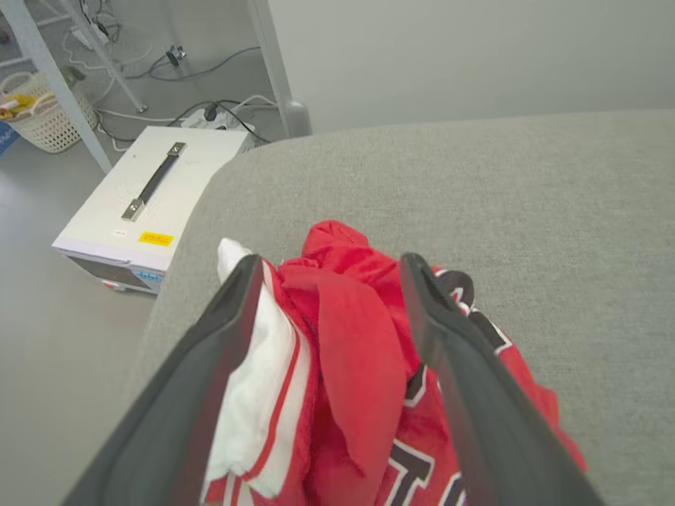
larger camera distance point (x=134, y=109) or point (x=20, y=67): point (x=20, y=67)
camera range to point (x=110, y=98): 116.1 centimeters
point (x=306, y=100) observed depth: 57.9 centimeters
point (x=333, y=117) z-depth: 60.3 centimeters
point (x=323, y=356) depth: 15.0 centimeters
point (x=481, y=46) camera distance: 47.7 centimeters
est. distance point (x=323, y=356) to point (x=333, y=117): 53.7 centimeters
